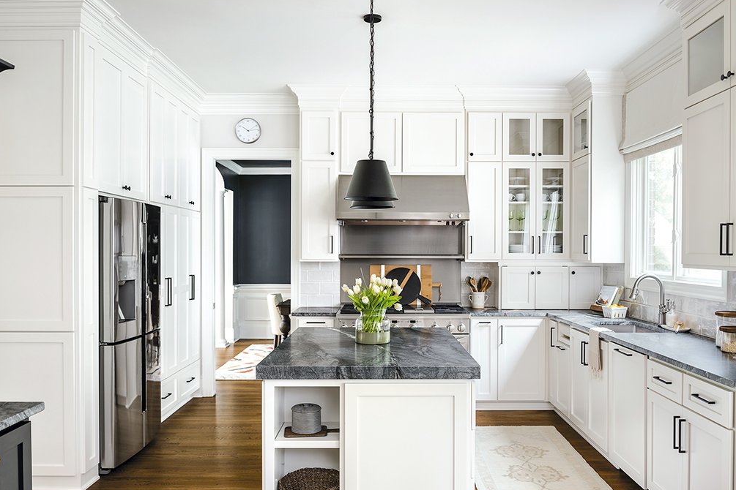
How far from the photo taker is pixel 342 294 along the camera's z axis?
17.8ft

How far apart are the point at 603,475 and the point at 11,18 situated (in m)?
4.43

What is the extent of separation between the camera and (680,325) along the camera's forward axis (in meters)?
3.65

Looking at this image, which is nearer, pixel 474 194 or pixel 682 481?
pixel 682 481

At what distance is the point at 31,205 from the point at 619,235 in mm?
4210

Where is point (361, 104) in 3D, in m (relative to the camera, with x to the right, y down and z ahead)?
(-0.06, -1.25, 5.17)

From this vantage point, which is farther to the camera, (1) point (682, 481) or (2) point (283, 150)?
(2) point (283, 150)

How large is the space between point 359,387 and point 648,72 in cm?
323

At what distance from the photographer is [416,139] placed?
517 centimetres

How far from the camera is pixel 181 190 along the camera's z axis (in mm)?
5039

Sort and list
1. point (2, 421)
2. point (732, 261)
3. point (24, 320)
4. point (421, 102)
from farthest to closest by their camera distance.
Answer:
point (421, 102) > point (24, 320) > point (732, 261) > point (2, 421)

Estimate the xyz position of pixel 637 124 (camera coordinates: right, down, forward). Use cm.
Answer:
(205, -92, 434)

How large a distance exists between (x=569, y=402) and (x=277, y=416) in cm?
261

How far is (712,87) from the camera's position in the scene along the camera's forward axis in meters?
2.84

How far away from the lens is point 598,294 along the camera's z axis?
5089 millimetres

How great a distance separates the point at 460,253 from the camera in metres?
5.40

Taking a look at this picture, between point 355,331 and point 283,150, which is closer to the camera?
point 355,331

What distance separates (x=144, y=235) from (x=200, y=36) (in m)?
1.40

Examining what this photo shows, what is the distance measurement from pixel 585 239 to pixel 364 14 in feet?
8.61

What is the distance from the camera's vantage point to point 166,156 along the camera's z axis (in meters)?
4.67

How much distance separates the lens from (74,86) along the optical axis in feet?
10.9

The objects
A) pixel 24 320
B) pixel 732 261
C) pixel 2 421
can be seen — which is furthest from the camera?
pixel 24 320

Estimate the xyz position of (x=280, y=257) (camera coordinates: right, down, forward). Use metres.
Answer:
(-1.32, 0.20, 8.73)
